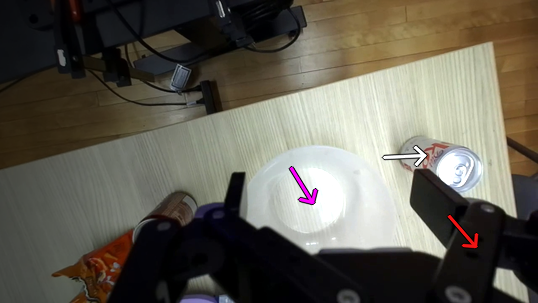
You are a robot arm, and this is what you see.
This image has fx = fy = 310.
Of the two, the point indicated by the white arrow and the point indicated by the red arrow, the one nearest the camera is the point indicated by the red arrow.
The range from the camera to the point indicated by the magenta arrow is 47 cm.
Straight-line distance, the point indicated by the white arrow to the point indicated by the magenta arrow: 17 cm.
